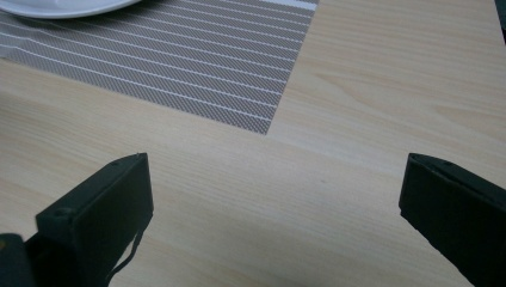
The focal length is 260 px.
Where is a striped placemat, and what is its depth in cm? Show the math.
Pixel: (193, 55)
Endpoints: (35, 66), (291, 66)
Apparent size = 291 - 35 = 256 px
Physical size: about 20.8 cm
Depth = focal length * physical size / apparent size = 260 * 20.8 / 256 = 21.1 cm
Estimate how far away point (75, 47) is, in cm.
22.2
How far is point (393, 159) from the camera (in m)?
0.163
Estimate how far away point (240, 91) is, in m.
0.193
